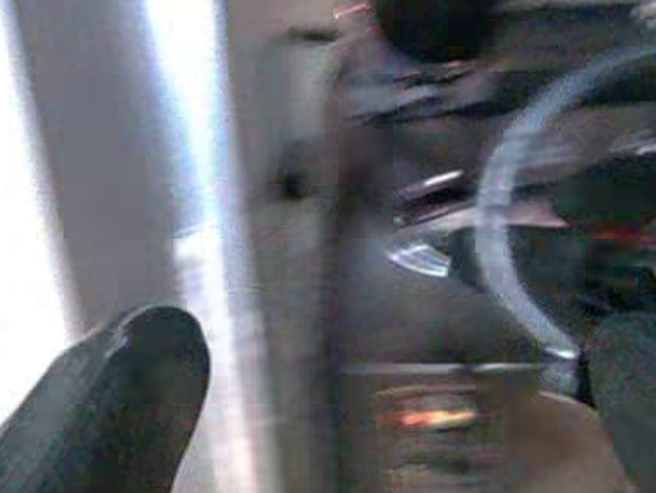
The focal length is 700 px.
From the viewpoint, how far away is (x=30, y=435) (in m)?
0.07

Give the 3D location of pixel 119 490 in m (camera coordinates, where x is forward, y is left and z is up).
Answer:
(0.071, 0.021, -0.025)

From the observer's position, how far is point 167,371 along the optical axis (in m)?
0.09

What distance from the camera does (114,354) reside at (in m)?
0.08

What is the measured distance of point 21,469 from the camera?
62 millimetres

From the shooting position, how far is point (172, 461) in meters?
0.09

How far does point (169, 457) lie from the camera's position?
0.09m

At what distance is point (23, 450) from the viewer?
0.06 meters

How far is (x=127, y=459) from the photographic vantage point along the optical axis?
74 mm

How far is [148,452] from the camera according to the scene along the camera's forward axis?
0.262 ft
